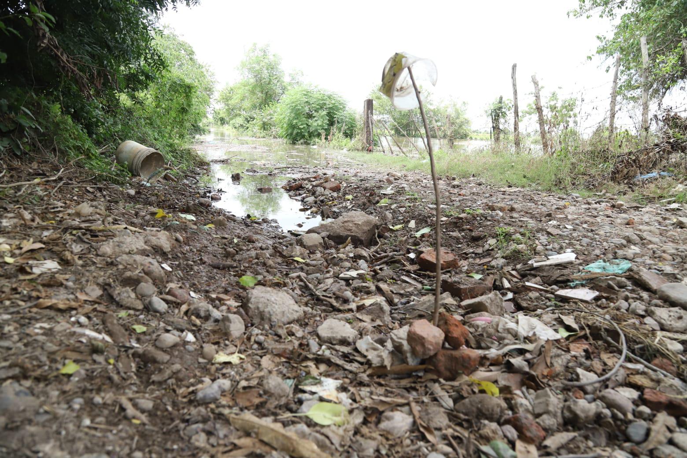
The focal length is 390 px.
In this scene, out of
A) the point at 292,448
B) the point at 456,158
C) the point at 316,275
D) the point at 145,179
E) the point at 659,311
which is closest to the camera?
the point at 292,448

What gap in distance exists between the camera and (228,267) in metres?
2.38

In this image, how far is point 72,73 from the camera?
2887mm

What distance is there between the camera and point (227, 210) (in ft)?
13.4

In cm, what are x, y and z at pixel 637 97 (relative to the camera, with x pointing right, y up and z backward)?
(593, 267, -786)

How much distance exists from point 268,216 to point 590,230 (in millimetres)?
2903

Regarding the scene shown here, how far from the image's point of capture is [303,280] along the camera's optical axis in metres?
2.40

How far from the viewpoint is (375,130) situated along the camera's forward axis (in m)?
10.7

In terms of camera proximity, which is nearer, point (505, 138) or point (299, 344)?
point (299, 344)

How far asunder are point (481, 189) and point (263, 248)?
122 inches

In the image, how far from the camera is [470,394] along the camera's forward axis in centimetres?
140

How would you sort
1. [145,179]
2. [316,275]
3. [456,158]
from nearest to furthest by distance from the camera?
[316,275] < [145,179] < [456,158]

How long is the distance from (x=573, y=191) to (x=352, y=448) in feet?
14.8

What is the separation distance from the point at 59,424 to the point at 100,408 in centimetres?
11

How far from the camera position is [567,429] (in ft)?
4.19

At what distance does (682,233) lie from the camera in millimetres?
2744

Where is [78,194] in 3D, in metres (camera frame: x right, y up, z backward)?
(-1.82, 0.23, -2.66)

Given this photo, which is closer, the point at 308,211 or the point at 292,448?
the point at 292,448

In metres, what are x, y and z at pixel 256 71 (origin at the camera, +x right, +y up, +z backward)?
(-5.91, 10.75, -26.53)

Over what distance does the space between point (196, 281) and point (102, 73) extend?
2461 millimetres

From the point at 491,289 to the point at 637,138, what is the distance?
432cm

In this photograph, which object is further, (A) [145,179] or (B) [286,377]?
(A) [145,179]

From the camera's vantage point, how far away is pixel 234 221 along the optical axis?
351 cm
